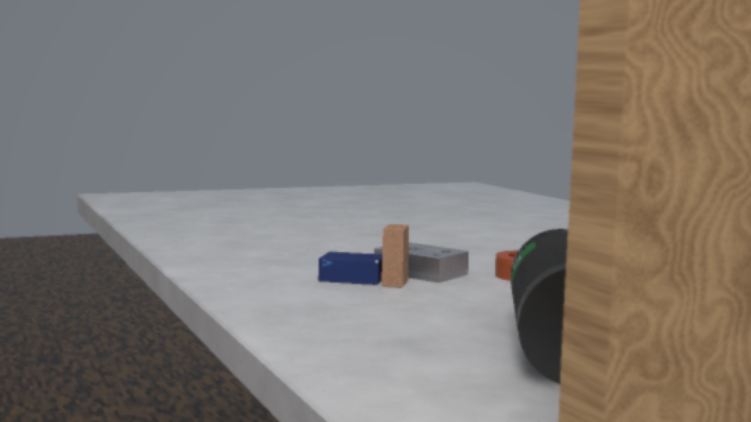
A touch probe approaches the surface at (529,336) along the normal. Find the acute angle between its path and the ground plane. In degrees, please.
0 deg.

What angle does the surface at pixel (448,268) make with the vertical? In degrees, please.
0 deg.

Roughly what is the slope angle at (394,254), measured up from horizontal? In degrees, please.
90 deg.

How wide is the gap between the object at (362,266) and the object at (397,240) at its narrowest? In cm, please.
0.4 cm.

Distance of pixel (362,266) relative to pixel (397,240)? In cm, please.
3.9 cm.

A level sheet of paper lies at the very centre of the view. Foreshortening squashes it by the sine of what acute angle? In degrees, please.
8 deg.

